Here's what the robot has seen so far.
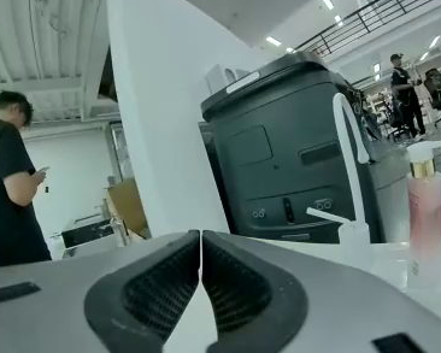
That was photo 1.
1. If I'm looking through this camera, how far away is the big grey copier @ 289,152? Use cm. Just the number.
58.0
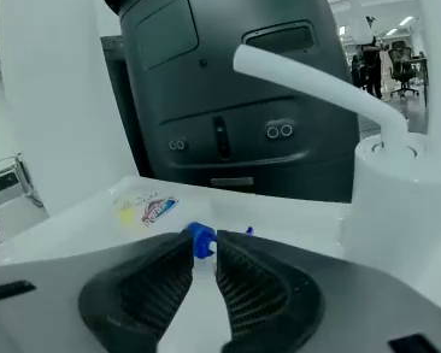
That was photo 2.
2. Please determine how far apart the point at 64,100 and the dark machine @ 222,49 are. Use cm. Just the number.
34.9
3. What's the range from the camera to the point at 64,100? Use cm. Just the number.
28.1
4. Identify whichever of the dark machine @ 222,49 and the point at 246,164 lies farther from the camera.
point at 246,164
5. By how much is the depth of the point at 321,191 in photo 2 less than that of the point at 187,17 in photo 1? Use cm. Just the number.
161.0
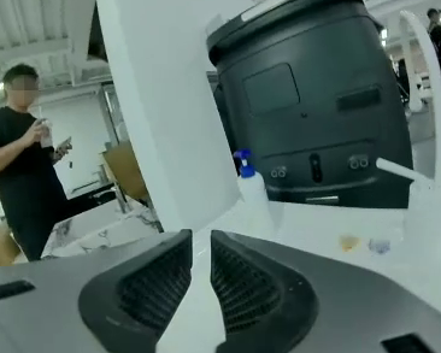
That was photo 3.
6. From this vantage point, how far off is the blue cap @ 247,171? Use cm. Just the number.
37.7
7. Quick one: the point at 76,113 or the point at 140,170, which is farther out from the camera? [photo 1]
point at 76,113
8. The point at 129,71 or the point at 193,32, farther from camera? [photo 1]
point at 193,32
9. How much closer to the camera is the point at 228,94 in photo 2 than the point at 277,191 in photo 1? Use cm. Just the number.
30.9
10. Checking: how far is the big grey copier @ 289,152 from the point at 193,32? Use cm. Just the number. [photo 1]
243.6
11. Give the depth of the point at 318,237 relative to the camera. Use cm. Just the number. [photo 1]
58.4
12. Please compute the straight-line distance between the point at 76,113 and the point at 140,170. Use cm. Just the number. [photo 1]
341.5
